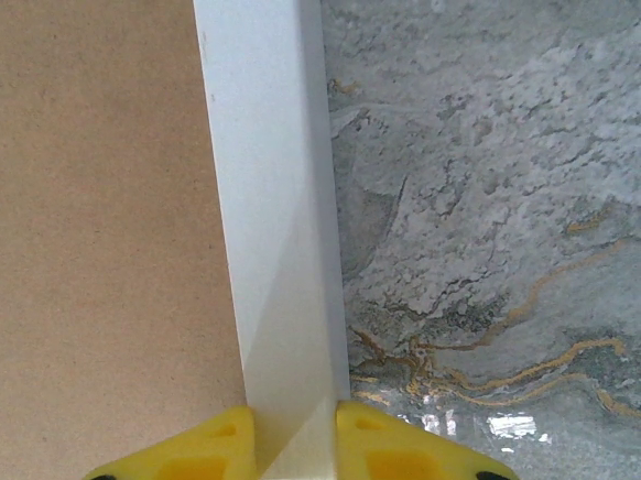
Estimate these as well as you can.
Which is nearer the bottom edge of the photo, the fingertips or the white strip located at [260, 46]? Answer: the fingertips
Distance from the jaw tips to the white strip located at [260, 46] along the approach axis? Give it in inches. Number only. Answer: 0.7
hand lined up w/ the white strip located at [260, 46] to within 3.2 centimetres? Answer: no
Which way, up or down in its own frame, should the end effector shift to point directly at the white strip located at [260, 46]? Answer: up
